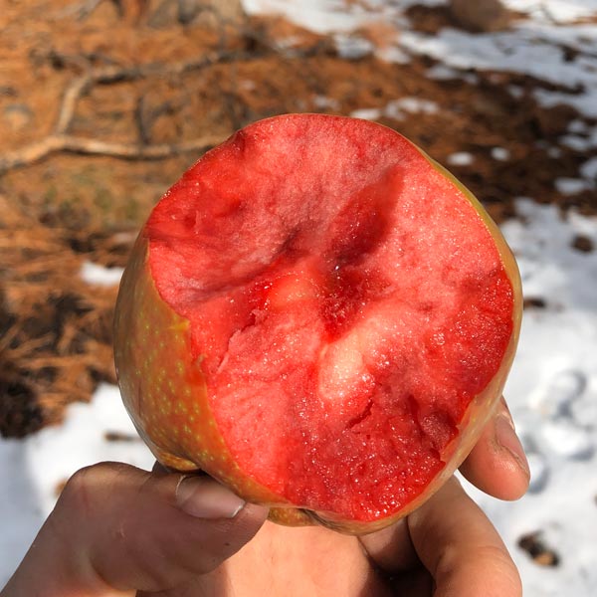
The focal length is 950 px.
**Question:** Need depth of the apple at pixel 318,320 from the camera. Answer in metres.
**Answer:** 0.165 m

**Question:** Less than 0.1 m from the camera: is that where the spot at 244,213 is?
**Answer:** No

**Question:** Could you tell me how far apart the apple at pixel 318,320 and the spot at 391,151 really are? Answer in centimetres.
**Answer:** 3.5 cm

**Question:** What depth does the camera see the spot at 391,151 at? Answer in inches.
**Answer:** 6.8 in

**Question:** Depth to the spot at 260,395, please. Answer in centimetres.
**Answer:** 16.2 cm

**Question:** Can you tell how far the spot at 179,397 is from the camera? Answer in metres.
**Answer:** 0.160 m

